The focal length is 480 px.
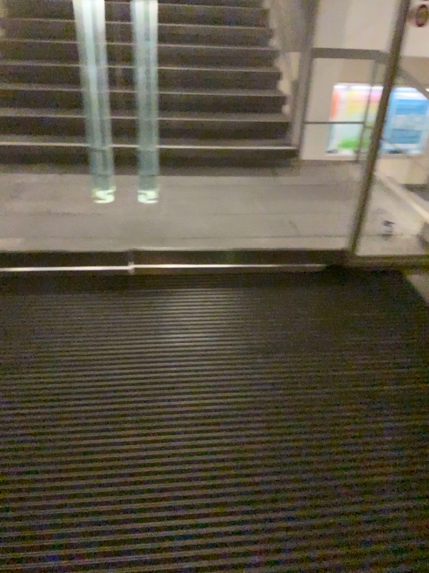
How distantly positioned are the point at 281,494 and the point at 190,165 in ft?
10.4

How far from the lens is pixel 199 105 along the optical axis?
177 inches

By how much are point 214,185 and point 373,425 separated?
8.23 feet

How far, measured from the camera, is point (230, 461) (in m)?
1.62

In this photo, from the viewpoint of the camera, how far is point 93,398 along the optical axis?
6.04ft

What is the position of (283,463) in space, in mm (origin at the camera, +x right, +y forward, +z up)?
(238, 1627, -621)

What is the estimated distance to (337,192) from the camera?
3789 mm

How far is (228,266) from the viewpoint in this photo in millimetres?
2717

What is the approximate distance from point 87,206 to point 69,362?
5.47ft

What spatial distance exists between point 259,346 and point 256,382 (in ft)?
0.75

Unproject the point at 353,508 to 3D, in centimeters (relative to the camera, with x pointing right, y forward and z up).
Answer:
(43, 149, -71)

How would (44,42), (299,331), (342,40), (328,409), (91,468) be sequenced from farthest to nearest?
(44,42)
(342,40)
(299,331)
(328,409)
(91,468)

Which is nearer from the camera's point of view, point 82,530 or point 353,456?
point 82,530

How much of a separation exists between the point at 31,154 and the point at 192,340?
2719 millimetres

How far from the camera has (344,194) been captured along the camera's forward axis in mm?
3768

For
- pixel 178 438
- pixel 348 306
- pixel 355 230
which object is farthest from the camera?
pixel 355 230

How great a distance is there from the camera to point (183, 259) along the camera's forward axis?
2.73 metres

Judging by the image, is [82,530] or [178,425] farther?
[178,425]

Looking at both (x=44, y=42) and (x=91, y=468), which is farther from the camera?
(x=44, y=42)

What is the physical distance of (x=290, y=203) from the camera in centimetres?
357

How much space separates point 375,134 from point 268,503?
1.87m

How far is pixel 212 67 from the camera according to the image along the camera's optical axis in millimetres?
4684

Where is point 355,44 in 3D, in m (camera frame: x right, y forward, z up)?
(1.20, 4.05, 1.99)
